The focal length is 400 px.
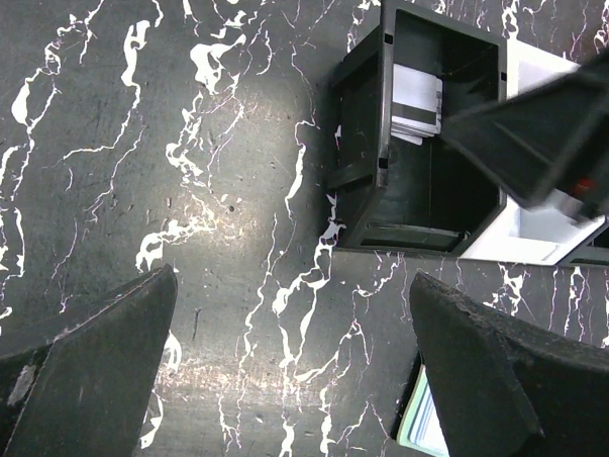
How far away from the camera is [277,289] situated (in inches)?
12.38

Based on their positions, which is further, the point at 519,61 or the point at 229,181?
the point at 519,61

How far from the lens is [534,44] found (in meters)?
0.454

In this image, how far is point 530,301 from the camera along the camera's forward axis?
42.3 cm

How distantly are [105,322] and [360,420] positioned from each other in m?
0.295

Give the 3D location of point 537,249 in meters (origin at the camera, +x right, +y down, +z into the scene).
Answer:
(0.213, 0.019, 0.364)

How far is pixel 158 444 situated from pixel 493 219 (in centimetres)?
29.8

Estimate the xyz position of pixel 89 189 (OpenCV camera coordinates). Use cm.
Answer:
(-14.8, -2.7, 26.7)

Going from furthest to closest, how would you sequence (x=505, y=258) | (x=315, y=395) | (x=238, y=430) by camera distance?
(x=505, y=258), (x=315, y=395), (x=238, y=430)

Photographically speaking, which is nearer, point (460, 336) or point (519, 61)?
point (460, 336)

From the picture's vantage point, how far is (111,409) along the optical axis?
0.098 meters

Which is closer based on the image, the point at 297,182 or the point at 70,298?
the point at 70,298

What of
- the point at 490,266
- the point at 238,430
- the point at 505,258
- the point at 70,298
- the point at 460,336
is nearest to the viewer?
the point at 460,336

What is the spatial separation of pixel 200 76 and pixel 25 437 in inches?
11.07

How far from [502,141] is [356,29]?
0.677 ft

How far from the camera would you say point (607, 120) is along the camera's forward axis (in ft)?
0.593

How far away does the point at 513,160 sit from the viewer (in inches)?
8.25

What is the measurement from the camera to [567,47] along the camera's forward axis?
477 mm

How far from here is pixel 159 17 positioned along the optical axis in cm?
29.2

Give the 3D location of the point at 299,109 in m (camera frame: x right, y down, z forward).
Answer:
(-0.004, -0.100, 0.332)

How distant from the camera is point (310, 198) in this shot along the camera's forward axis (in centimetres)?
33.1

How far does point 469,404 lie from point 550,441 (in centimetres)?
3.0

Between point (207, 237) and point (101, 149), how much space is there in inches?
3.76
